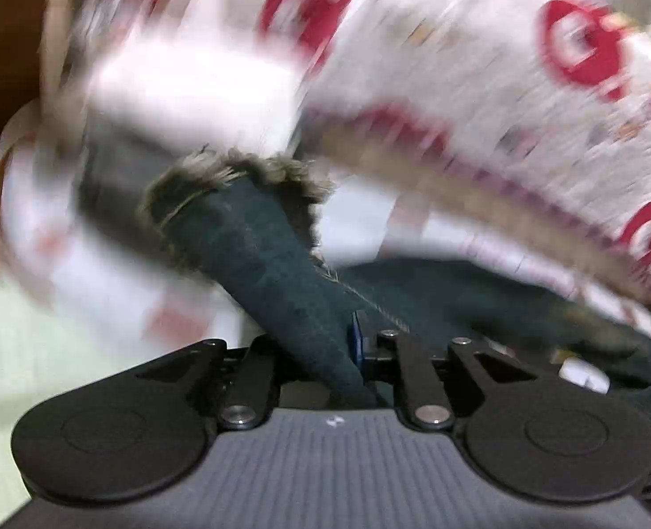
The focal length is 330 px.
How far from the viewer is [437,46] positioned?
0.504 metres

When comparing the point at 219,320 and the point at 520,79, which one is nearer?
the point at 219,320

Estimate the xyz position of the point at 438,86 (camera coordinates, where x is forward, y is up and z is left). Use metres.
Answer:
(0.547, 0.341, -0.218)

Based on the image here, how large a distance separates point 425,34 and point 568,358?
625mm

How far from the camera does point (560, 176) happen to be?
0.542 m

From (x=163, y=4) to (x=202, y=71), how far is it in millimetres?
587

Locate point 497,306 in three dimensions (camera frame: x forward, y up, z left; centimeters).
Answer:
(40.9, -6.1, -23.4)

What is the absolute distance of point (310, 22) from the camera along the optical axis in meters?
0.549

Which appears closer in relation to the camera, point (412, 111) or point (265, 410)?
point (265, 410)

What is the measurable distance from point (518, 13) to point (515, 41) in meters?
0.068

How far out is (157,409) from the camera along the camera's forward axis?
60 mm

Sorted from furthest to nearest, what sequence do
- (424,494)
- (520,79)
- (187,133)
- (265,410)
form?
(520,79) > (187,133) > (265,410) > (424,494)

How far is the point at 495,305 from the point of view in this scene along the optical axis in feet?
1.346

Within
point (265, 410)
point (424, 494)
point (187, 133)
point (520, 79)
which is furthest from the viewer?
point (520, 79)

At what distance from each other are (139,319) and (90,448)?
12.17 inches

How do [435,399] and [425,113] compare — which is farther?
[425,113]

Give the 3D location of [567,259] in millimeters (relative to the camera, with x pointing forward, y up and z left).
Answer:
(633, 3, -573)

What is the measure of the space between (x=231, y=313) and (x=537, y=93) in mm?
649

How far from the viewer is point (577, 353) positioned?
0.396m

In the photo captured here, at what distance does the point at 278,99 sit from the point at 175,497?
0.372m

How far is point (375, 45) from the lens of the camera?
538 millimetres

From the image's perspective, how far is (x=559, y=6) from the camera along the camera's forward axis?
37.0 centimetres

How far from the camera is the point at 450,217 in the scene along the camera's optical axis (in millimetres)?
639
